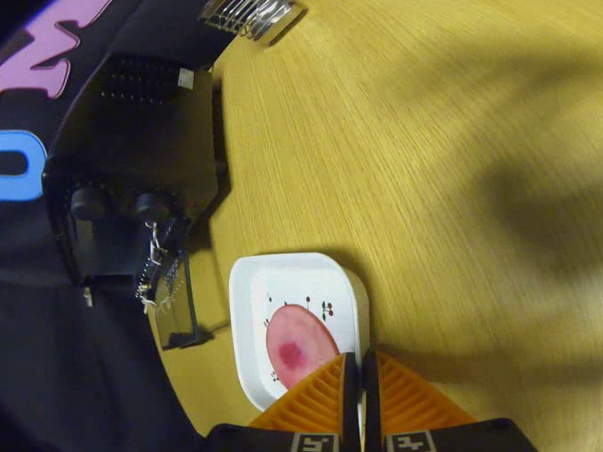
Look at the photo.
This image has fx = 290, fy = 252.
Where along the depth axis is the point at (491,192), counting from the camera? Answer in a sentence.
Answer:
Measured from the camera, the point at (491,192) is 11.2 cm away.
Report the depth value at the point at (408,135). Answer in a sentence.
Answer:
The point at (408,135) sits 14.6 cm from the camera.
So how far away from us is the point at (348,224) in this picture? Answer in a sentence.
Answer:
Measured from the camera, the point at (348,224) is 17.1 cm away.
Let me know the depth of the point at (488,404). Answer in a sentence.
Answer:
The point at (488,404) appears at a camera distance of 9.5 cm.
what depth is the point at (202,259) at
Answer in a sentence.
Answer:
The image puts the point at (202,259) at a depth of 32.5 cm.
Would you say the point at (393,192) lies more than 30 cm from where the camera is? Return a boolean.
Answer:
false
